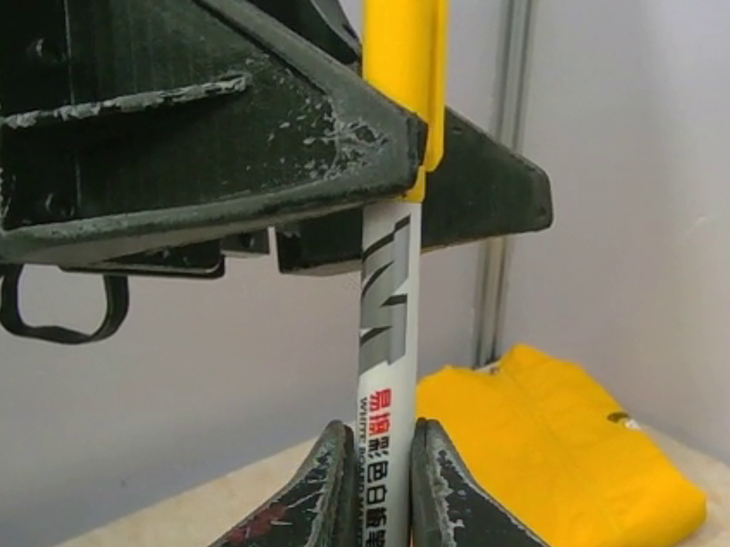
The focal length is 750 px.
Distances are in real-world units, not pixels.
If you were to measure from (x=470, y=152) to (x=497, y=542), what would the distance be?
0.317ft

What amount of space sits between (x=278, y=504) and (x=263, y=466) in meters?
0.706

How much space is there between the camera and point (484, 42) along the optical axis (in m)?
0.885

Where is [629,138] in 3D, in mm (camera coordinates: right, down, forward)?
(290, -147, 815)

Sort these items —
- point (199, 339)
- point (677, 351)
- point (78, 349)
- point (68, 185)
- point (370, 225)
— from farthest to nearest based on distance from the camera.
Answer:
point (677, 351) → point (199, 339) → point (78, 349) → point (68, 185) → point (370, 225)

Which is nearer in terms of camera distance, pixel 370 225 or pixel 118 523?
pixel 370 225

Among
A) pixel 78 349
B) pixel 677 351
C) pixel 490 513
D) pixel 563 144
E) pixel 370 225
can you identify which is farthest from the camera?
pixel 563 144

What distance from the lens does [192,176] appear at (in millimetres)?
141

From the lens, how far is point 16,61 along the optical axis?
0.476 feet

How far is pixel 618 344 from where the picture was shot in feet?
2.883

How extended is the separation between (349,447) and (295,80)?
0.063 meters

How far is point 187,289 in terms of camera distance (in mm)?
738

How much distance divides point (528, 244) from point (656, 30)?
0.982 feet

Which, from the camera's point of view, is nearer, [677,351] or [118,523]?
[118,523]

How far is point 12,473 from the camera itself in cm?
68.1

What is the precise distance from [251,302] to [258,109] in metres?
0.667

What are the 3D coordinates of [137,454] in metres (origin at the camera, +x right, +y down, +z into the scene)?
(-0.230, 0.184, 0.757)

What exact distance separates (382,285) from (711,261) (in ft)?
2.406

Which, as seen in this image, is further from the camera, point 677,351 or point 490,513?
point 677,351

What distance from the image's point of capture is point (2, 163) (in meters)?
0.143

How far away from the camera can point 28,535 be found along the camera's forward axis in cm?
70.7

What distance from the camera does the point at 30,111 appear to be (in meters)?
0.147

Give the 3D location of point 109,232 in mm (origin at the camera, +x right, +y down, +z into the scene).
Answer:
(-48, -8, 145)
